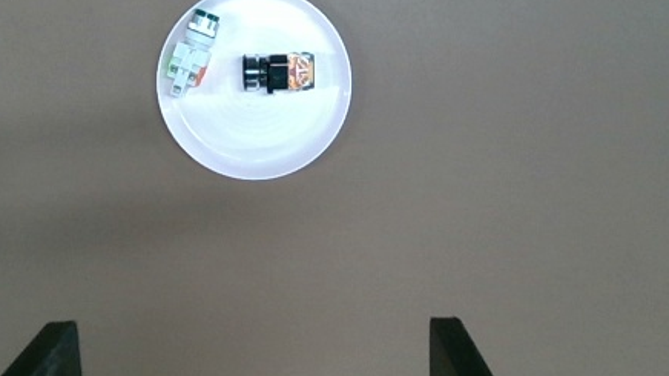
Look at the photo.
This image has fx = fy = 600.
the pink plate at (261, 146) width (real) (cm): 19
